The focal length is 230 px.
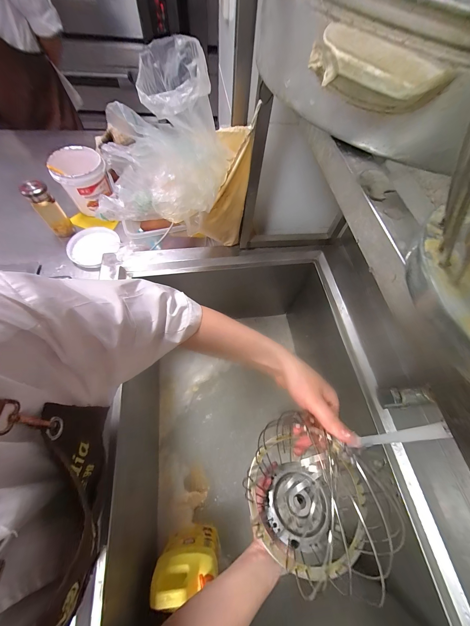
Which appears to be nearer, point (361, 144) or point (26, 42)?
point (361, 144)

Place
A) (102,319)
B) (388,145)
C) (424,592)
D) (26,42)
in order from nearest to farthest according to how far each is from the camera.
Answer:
(388,145) < (102,319) < (424,592) < (26,42)

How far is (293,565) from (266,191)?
0.85 metres

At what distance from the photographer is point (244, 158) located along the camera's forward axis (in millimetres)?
454

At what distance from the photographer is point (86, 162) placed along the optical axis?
0.94 meters

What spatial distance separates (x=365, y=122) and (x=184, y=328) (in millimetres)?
295

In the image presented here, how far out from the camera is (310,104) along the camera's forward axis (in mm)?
182

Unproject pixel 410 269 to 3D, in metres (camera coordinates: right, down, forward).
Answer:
(0.100, -0.025, 0.130)

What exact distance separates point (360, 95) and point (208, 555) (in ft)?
2.77

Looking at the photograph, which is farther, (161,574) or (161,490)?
(161,490)

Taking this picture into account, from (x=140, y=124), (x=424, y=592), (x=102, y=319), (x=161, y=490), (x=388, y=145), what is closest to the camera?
(x=388, y=145)

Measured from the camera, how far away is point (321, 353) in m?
0.76

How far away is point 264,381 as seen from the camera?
34.53 inches

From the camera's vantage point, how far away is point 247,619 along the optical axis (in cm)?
32.4

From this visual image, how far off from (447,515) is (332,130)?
2.261ft

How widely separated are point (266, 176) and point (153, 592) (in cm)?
104.0

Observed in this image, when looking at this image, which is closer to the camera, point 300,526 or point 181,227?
point 300,526

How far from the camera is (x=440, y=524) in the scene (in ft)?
1.44

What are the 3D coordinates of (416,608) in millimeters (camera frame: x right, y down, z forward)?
(363, 591, 455)

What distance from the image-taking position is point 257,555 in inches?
15.13

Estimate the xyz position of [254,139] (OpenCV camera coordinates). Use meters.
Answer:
(0.037, -0.332, 0.436)

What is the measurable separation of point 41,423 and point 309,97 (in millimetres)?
360

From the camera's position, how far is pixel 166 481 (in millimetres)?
714
